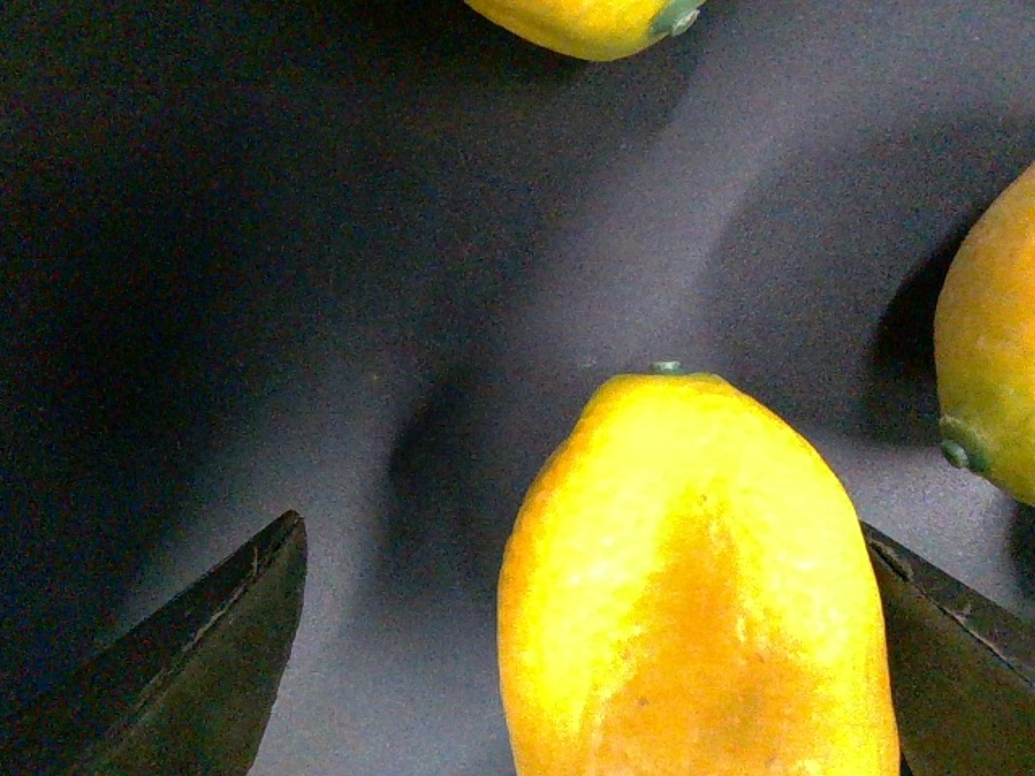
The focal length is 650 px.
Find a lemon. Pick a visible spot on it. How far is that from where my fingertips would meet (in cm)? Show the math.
Where the fingertips would meet: at (568, 540), depth ≈ 10.0 cm
Lemon: at (696, 584), depth ≈ 7.5 cm
Ahead = object depth − fingertip depth = 7.5 − 10.0 = -2.5 cm
Right of the fingertips ≈ 1.3 cm
Down from the fingertips ≈ 0.0 cm
Distance = √(ahead² + right² + down²) = √((-2.5)² + 1.3² + 0.0²) = 2.8 cm
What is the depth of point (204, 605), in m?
0.076
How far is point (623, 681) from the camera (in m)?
0.074
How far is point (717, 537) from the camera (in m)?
0.076
